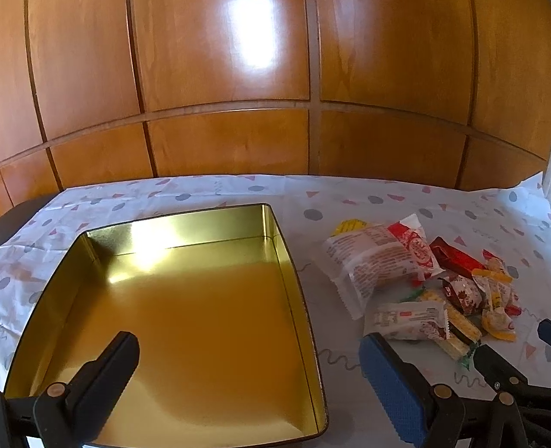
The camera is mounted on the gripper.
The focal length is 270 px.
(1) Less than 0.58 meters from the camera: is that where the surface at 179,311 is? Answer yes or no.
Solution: yes
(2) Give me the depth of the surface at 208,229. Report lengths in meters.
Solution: 0.343 meters
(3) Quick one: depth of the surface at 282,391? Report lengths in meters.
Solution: 0.187 meters
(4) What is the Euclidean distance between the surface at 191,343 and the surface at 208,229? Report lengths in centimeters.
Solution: 15.9 centimeters
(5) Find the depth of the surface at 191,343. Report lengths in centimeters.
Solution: 22.6 centimeters
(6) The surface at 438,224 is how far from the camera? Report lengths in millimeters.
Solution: 416 millimeters
